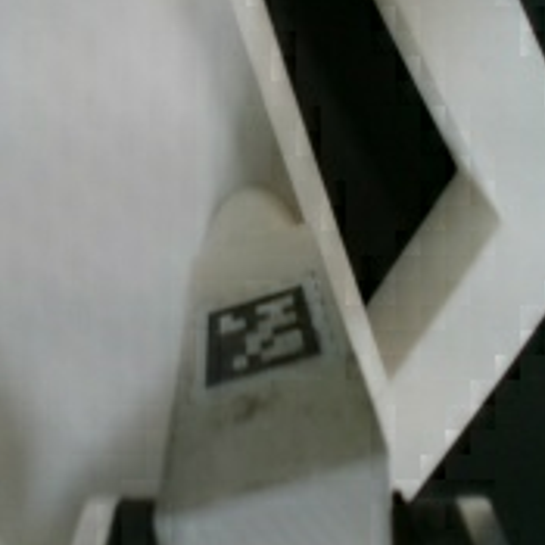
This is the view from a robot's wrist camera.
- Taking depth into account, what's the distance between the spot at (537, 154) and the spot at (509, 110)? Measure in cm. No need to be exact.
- 1 centimetre
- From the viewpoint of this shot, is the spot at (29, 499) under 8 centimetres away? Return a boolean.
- false
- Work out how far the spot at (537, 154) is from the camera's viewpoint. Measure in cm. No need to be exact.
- 12 centimetres
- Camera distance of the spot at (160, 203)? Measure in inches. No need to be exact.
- 6 inches
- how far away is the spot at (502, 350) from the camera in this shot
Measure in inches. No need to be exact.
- 5 inches
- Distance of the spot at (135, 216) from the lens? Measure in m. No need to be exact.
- 0.15 metres
